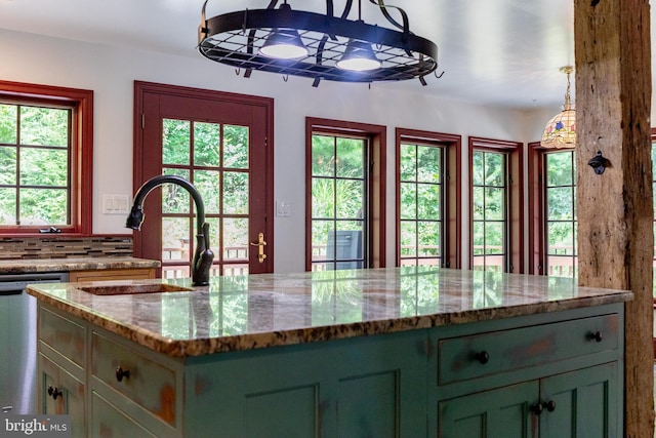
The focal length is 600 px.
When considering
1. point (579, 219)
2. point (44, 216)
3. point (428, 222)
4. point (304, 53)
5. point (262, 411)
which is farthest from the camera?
point (428, 222)

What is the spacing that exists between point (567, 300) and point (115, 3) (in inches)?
105

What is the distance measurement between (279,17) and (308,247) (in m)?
3.05

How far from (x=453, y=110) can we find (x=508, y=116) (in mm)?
791

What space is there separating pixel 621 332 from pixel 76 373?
1770 mm

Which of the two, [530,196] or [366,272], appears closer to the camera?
[366,272]

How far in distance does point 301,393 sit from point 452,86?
13.6ft

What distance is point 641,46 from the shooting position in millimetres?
2312

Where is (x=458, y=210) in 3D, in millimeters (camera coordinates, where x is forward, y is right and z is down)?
(5629, 1229, -77)

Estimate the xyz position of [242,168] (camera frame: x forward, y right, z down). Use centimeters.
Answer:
(435, -62, -36)

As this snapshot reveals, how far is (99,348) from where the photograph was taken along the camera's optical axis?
4.98 feet

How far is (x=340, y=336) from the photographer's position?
1.34 metres

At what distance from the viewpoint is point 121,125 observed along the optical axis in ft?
12.7

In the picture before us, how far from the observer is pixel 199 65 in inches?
165

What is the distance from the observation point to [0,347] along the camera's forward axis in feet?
9.45

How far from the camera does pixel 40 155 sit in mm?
3736

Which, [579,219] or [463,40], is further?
[463,40]

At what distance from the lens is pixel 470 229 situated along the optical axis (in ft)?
18.8

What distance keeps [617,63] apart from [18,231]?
331cm

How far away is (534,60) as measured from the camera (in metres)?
4.21

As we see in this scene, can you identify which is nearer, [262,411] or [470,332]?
[262,411]

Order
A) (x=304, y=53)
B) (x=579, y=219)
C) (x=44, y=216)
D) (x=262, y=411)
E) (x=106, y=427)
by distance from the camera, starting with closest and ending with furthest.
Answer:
1. (x=262, y=411)
2. (x=106, y=427)
3. (x=304, y=53)
4. (x=579, y=219)
5. (x=44, y=216)

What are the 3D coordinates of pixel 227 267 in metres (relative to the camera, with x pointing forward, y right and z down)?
(4.30, -0.73, 0.35)
